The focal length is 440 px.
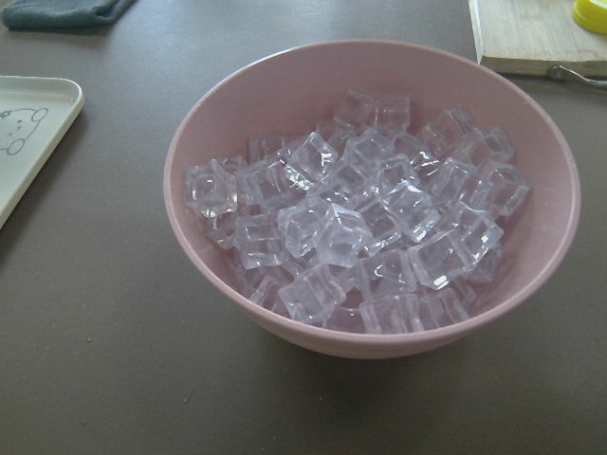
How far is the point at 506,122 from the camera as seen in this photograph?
253 millimetres

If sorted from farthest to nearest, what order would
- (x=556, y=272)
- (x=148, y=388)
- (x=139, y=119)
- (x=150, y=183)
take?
1. (x=139, y=119)
2. (x=150, y=183)
3. (x=556, y=272)
4. (x=148, y=388)

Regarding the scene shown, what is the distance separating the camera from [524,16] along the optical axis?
43.3 centimetres

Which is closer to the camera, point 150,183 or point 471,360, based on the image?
point 471,360

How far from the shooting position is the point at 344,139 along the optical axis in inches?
10.99

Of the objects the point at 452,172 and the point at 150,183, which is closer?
the point at 452,172

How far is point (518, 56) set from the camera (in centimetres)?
39.6

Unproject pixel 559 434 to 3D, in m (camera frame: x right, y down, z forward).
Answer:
(0.136, 0.109, 0.233)

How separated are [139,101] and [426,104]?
26.5 cm

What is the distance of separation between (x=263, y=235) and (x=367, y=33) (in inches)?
12.27

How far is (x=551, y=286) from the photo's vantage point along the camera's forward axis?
0.284 meters

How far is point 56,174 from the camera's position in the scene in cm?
35.9

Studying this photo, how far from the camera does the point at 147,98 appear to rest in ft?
1.349

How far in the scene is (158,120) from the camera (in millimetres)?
392

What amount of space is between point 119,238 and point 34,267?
6.0cm

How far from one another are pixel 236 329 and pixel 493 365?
0.506 feet

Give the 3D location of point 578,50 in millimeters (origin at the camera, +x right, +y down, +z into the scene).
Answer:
(248, -163, 397)

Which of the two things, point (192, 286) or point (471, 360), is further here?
point (192, 286)

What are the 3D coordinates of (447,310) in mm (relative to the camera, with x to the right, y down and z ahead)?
(67, 38, 208)

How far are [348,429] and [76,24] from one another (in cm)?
49.4

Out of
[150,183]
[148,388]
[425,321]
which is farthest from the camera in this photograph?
[150,183]

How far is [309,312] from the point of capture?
210 millimetres

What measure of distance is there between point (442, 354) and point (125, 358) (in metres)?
0.190
